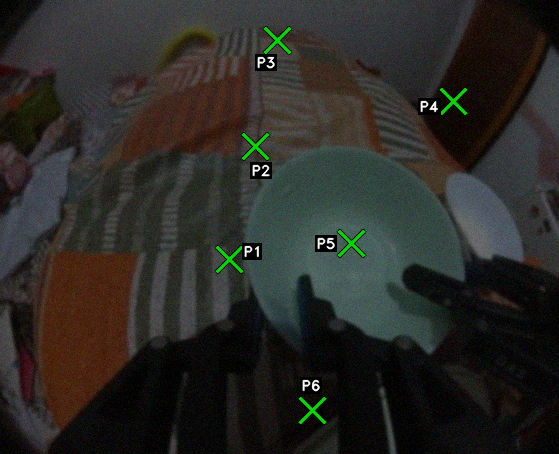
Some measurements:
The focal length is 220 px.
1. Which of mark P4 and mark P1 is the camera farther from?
mark P4
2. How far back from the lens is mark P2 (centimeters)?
24.5 centimeters
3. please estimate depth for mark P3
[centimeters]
38.8 centimeters
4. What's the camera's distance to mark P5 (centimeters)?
16.3 centimeters
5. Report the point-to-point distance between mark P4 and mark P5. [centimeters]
223.3 centimeters
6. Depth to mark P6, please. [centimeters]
10.0 centimeters
